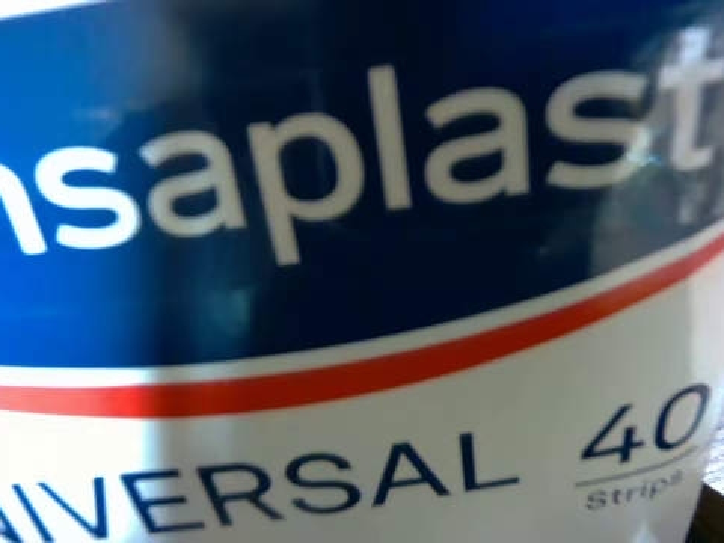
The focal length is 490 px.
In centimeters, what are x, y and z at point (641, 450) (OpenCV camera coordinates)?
(2.6, 1.7, 4.4)

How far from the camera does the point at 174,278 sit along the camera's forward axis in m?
0.040

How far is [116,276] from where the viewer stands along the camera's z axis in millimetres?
41

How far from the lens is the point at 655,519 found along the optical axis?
0.166 ft

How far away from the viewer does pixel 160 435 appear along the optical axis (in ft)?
0.142

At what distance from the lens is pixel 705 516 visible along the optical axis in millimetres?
56

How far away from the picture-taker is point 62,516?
0.049 meters

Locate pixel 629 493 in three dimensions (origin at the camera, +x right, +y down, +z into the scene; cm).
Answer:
(2.7, 2.2, 4.7)

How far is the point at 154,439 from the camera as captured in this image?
0.143 feet

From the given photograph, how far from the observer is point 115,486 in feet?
0.153

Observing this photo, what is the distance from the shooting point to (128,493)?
0.047m
